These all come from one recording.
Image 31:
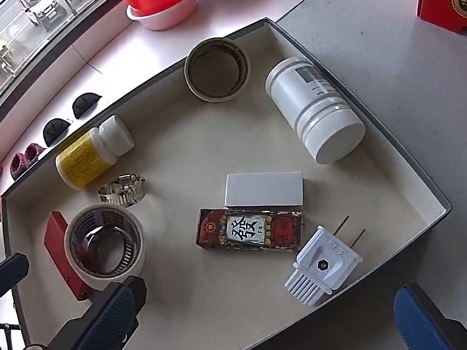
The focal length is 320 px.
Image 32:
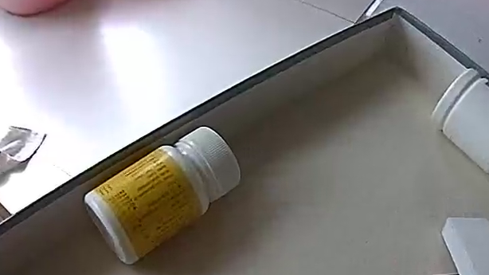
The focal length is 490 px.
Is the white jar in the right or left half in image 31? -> right
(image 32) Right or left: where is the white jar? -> left
